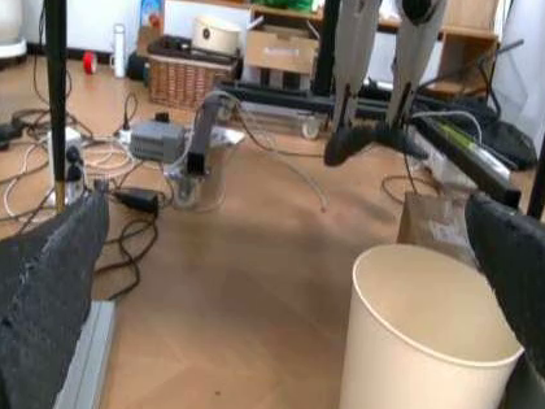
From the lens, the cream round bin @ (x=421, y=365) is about 0.519 m away.
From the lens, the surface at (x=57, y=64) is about 0.949 m away.
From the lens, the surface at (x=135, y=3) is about 2.499 m away.
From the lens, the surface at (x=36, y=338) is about 0.080 m away.
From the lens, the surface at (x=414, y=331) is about 0.718 m away.
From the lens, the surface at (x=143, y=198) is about 1.243 m away.
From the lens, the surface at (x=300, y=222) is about 1.330 m away.
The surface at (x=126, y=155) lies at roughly 1.546 m from the camera.
